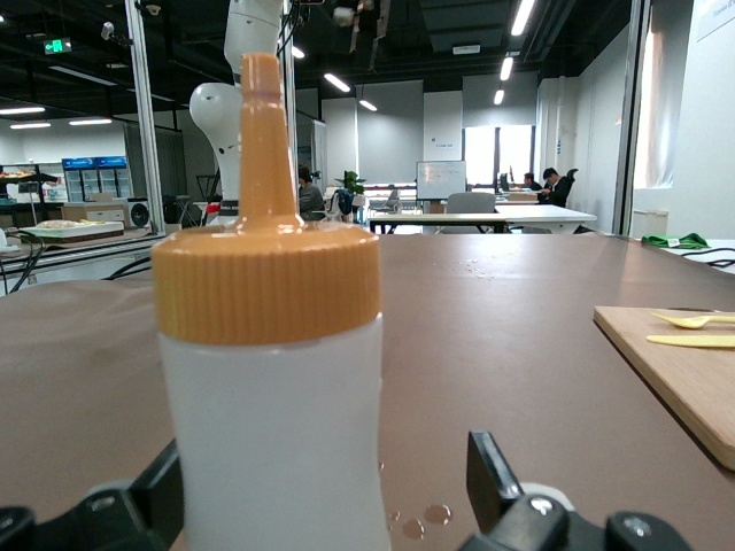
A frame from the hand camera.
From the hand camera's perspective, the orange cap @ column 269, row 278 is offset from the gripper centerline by 69 mm up.
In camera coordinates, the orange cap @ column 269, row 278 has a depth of 81 mm.
